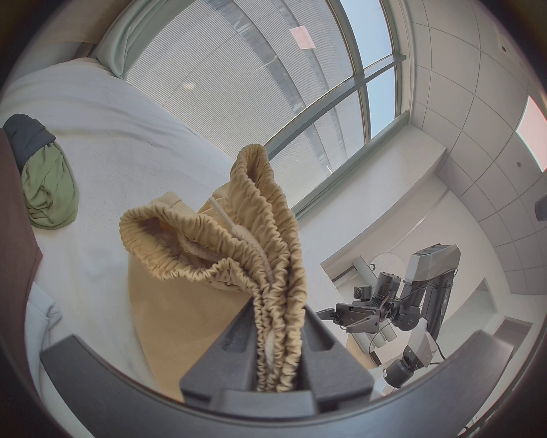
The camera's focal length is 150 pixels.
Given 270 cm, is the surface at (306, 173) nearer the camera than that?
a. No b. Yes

b

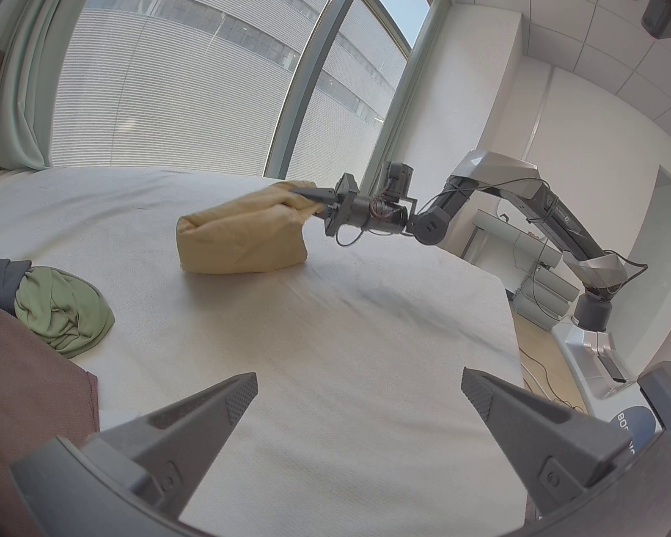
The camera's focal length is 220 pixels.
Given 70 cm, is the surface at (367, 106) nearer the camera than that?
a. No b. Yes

a

